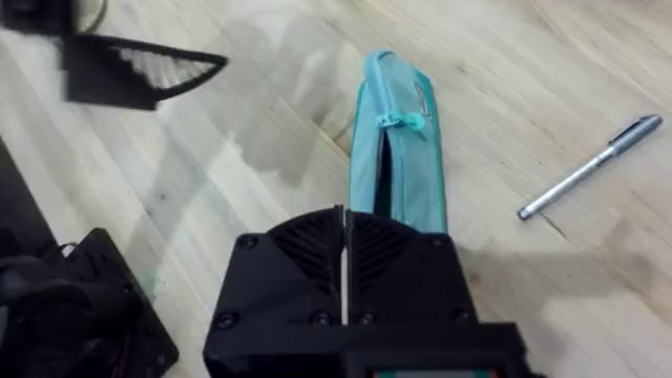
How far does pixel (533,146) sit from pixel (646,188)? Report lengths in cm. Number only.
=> 9.5
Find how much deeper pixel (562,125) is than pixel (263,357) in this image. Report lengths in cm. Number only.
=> 25.2
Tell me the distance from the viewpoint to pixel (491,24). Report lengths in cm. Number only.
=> 39.7
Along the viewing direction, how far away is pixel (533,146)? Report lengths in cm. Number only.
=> 36.1
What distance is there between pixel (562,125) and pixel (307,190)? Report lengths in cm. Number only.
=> 25.9
